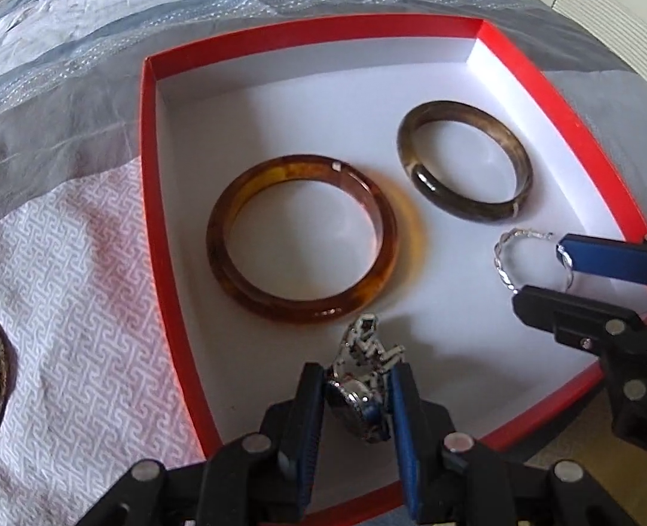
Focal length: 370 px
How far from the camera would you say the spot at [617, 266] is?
12.6 centimetres

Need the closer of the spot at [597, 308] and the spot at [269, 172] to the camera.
the spot at [597, 308]

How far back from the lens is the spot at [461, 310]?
14.3 centimetres

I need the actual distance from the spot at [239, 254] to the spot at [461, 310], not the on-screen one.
9.4 centimetres

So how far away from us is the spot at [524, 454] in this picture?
11.2 centimetres

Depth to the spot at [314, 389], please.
10.2 centimetres

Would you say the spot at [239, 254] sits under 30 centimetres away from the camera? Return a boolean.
true

